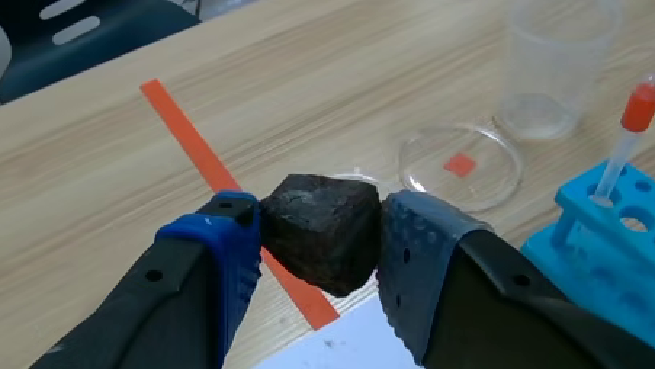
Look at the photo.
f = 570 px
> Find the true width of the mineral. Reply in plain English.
About 1.1 in, judging by the image.
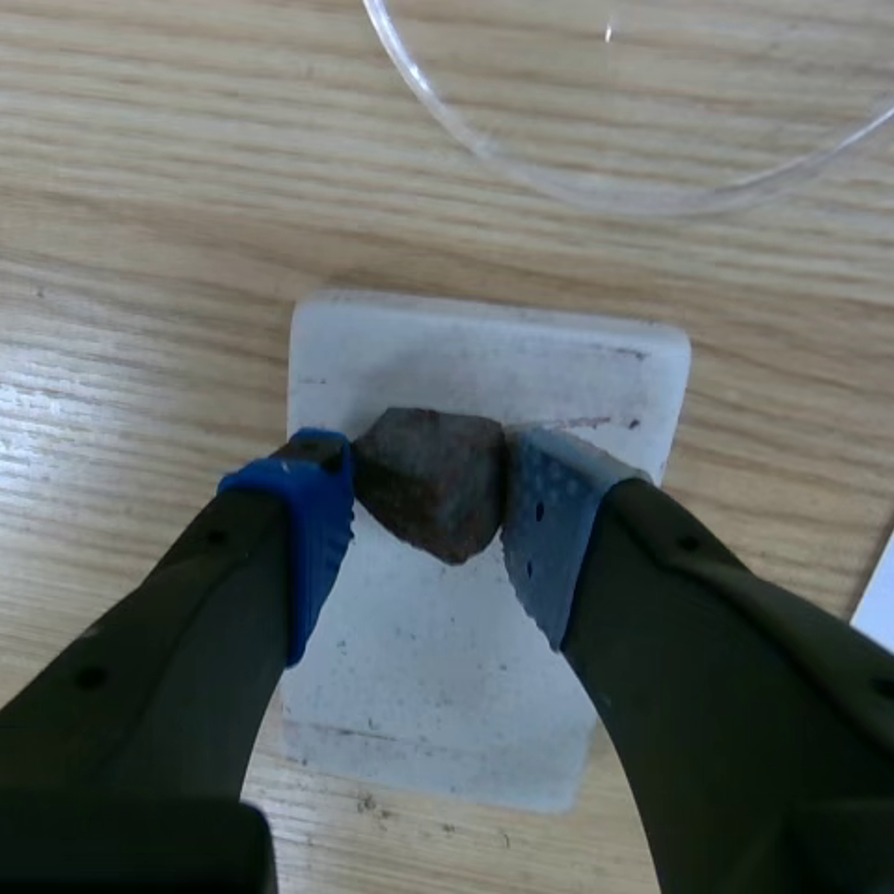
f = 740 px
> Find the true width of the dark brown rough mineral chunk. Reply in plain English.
About 1.1 in, judging by the image.
